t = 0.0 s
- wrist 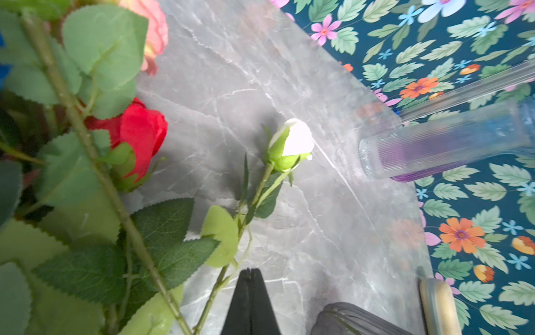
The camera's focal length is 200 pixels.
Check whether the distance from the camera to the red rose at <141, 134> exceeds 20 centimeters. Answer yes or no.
no

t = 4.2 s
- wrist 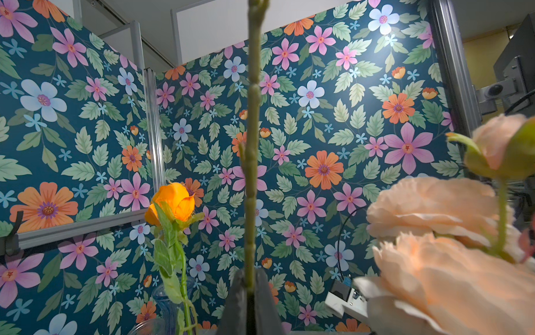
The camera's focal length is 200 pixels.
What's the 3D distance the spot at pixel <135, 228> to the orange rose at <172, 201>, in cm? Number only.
50.8

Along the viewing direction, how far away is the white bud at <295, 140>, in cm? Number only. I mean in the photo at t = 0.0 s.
21.3

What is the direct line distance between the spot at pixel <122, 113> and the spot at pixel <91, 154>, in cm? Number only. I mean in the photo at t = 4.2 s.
19.0

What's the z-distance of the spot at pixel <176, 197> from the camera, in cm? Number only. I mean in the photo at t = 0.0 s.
15.8

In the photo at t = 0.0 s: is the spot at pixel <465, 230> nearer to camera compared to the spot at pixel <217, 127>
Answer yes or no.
no

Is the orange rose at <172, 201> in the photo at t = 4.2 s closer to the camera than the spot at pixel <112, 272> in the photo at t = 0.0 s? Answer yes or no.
no

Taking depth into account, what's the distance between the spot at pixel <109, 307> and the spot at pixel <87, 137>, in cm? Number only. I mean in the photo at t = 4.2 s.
44.8

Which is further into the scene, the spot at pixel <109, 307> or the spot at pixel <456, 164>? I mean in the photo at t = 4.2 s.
spot at pixel <456, 164>

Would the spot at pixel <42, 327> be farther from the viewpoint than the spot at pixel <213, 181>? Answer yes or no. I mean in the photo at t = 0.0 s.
no

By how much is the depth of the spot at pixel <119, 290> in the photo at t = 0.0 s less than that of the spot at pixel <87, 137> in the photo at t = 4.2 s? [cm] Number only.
41.2

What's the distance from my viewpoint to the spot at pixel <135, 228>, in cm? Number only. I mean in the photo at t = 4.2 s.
62.8

